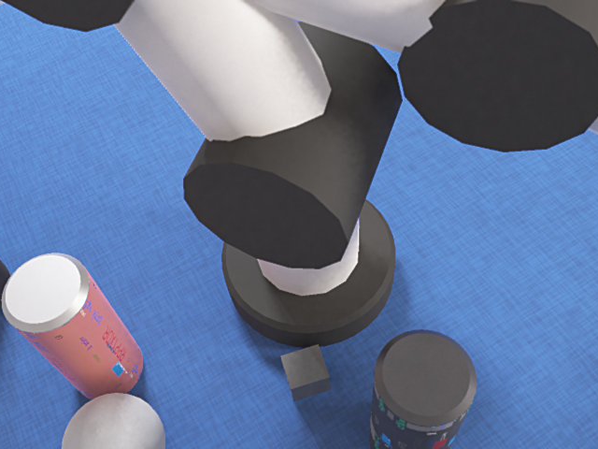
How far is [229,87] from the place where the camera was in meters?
0.333

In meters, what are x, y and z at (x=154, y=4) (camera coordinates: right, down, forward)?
(-0.064, -0.098, 0.299)

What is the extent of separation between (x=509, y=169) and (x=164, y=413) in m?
0.347

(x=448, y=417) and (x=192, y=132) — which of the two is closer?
(x=448, y=417)

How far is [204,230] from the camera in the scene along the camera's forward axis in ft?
1.879

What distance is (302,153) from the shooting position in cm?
35.2

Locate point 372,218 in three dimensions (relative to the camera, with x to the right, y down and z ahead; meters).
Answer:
(0.057, -0.005, 0.527)

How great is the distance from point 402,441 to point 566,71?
0.211m

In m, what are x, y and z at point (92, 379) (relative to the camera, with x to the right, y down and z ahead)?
(-0.140, 0.105, 0.456)

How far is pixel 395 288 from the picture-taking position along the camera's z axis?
0.532 meters

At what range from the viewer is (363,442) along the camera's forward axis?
0.470 m

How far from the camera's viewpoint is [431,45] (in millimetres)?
330

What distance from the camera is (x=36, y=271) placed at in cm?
40.5

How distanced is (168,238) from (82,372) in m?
0.157

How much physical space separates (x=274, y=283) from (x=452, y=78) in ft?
0.714

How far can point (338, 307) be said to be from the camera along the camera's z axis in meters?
0.488

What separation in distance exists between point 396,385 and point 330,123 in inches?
5.63

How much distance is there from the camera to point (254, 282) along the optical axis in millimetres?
504

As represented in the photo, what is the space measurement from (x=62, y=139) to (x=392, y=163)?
311mm
